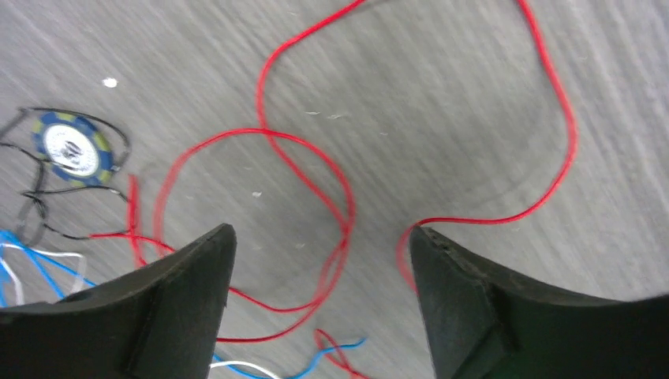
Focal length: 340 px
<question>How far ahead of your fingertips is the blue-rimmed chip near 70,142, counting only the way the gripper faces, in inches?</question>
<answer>1.6 in.</answer>
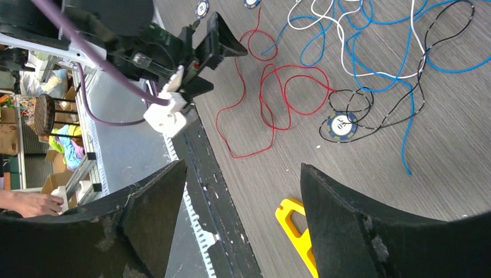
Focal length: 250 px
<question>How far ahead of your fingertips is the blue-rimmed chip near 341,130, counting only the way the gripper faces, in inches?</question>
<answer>5.6 in.</answer>
